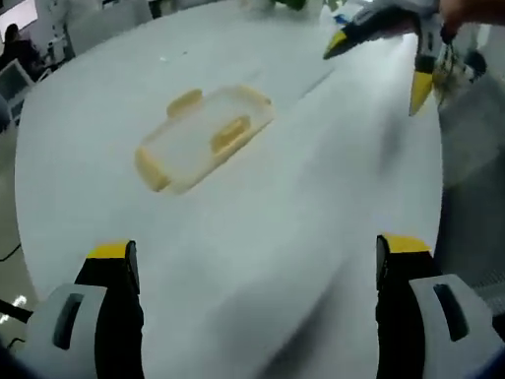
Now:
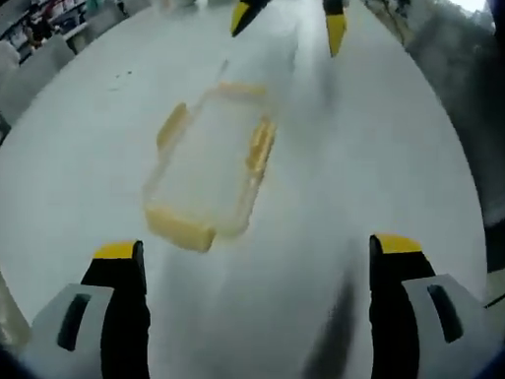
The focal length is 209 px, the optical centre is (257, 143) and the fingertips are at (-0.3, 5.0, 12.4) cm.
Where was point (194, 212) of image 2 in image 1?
[166, 163]
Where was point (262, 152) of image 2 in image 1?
[230, 142]
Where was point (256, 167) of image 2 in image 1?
[220, 151]
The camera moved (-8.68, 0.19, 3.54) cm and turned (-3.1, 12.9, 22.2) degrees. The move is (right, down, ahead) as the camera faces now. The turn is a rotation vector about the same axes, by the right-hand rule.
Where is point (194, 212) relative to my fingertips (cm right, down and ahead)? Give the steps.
Match in image 1: (166, 163)
Lens distortion: small
Without the rotation = (166, 163) rotated by (3.1, -12.9, -22.2) degrees = (120, 200)
Parallax in x = 120 − 194 = -74 px
Pixels from centre = 120 − 257 = -137 px
Depth = (focal length × move right − pixels from centre × move ahead) / parallax = (209 × (-8.68) − (-137) × 3.54) / (-74) = (-1814.12 − (-484.98)) / (-74) = -1329.14 / (-74) = 18.0 cm
Right of the camera ≈ -5.9 cm
Down from the camera ≈ 6.4 cm
From the fingertips = (right, down, depth) − fingertips = (-5.9, 6.4, 18.0) − (-0.3, 5.0, 12.4) = (-5.6, 1.4, 5.6) cm
Is that point where the fingertips would close? no
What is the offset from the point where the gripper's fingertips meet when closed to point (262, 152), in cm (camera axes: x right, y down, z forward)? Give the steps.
Match in image 1: (230, 142)
Lens distortion: small
Without the rotation = (230, 142) rotated by (3.1, -12.9, -22.2) degrees = (181, 151)
Parallax in x = 181 − 262 = -81 px
Pixels from centre = 181 − 257 = -76 px
Depth = (focal length × move right − pixels from centre × move ahead) / parallax = (209 × (-8.68) − (-76) × 3.54) / (-81) = (-1814.12 − (-269.04)) / (-81) = -1545.08 / (-81) = 19.1 cm
Right of the camera = (x − centre x) × depth / focal length = (262 − 257) × 19.1 / 209 = 0.5 cm
Down from the camera = (y − centre y) × depth / focal length = (152 − 143) × 19.1 / 209 = 0.8 cm
From the fingertips = (right, down, depth) − fingertips = (0.5, 0.8, 19.1) − (-0.3, 5.0, 12.4) = (0.8, -4.2, 6.7) cm
Is that point where the fingertips would close? no
